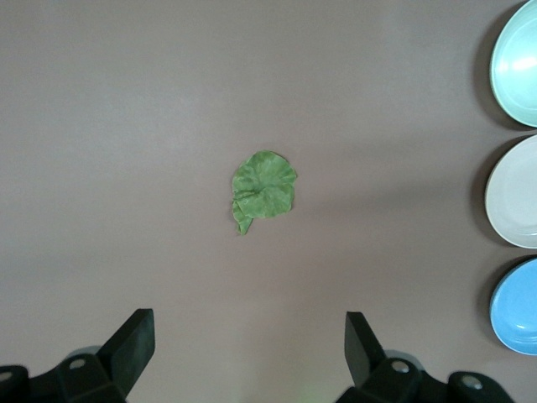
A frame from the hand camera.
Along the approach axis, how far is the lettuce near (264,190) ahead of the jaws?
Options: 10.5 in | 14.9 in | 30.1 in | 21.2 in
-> 14.9 in
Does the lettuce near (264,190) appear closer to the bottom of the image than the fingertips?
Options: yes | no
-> no
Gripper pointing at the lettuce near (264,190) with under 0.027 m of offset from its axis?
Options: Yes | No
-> No
